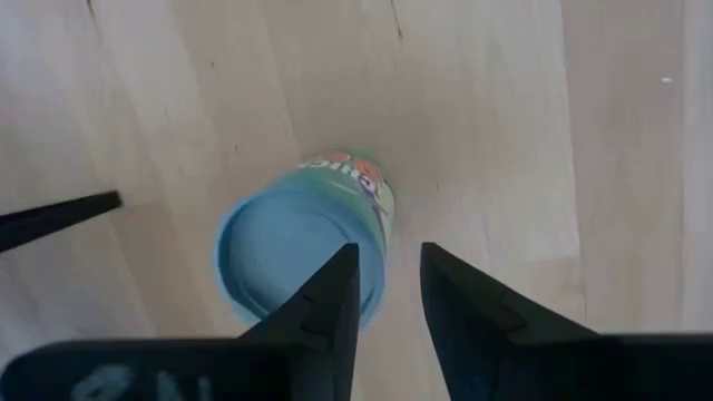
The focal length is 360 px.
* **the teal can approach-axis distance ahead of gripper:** 24 millimetres
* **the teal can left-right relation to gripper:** left
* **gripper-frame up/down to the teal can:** 6 millimetres up
